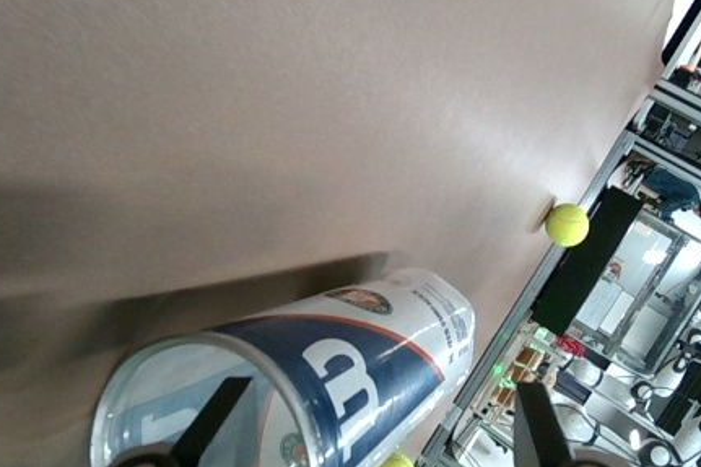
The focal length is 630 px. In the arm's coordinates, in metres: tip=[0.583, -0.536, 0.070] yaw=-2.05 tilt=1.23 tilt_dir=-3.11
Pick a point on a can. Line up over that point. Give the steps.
Can: pixel (337, 389)
Spot straight below the gripper: (177, 274)
Offset right in the picture ~ 0.004 m
Offset up in the picture ~ -0.026 m
Picture right, in the arm's axes = (cos(yaw), sin(yaw)) = (cos(-2.05), sin(-2.05)) = (-0.461, -0.887)
Picture up, in the arm's axes = (-sin(yaw), cos(yaw)) = (0.887, -0.461)
Move = offset right * picture right + offset up * picture up = 0.004 * (-0.461, -0.887) + (-0.026) * (0.887, -0.461) = (-0.025, 0.008) m
New position = tip + move = (0.583, -0.536) + (-0.025, 0.008) = (0.558, -0.528) m
Distance to move = sqrt((-0.025)**2 + 0.008**2) = 0.026 m
Lined up before moving (within 0.02 m)? 0.026 >= 0.02, so no
